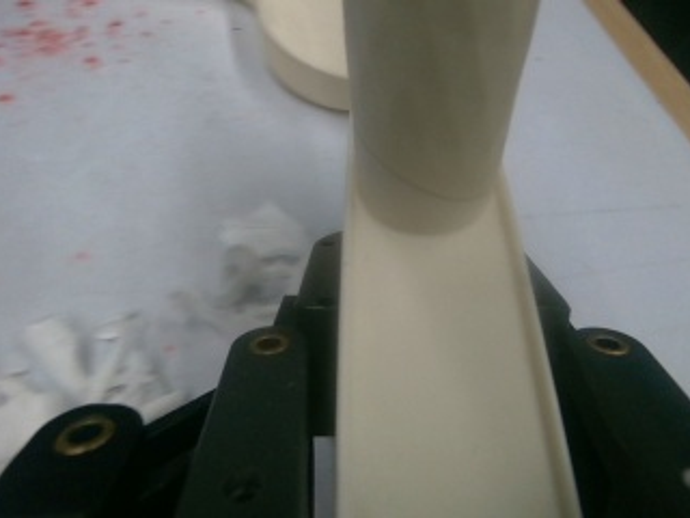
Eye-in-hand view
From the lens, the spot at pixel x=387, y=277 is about 85 mm away.
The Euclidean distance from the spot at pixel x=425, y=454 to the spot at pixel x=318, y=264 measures 45 mm.
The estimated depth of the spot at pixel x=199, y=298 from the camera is 140 mm.
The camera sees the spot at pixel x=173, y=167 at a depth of 161 mm.
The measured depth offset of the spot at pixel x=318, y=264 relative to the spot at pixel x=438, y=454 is 33 mm.
